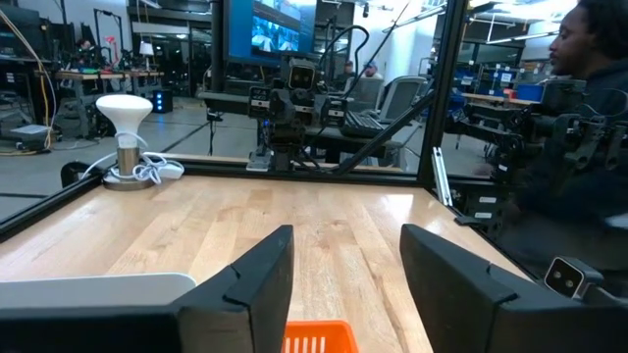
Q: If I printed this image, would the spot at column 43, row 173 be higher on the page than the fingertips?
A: Yes.
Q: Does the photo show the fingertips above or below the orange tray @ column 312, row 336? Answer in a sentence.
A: In the photo, the fingertips are above the orange tray @ column 312, row 336.
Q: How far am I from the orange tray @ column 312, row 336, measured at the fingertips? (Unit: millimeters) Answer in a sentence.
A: Measured from the fingertips, the orange tray @ column 312, row 336 is 189 mm away.
